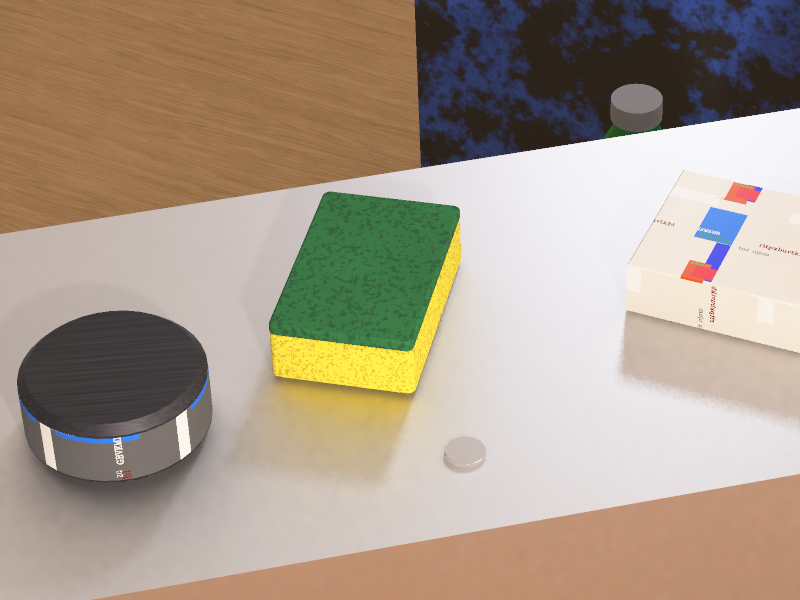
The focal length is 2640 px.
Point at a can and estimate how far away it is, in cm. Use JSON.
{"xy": [115, 396], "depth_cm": 115.9}
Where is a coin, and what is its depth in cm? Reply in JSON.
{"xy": [465, 452], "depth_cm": 117.1}
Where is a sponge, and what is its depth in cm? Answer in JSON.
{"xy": [366, 292], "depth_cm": 121.3}
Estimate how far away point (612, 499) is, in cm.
114.8
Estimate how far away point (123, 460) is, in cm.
115.4
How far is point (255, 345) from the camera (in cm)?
123.6
